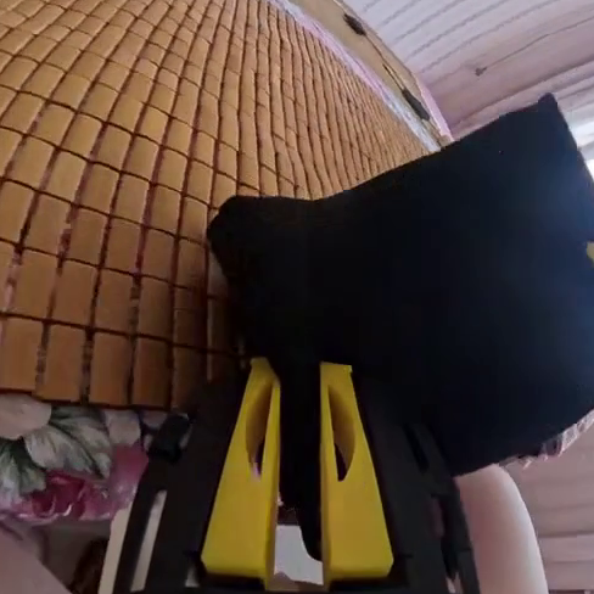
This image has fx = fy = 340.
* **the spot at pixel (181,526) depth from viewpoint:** 0.058 meters.
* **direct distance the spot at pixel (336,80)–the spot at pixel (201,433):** 0.718 meters.
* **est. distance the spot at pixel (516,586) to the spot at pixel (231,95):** 0.643 meters.
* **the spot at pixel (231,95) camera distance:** 0.341 meters.
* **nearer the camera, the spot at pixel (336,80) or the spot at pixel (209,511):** The spot at pixel (209,511).
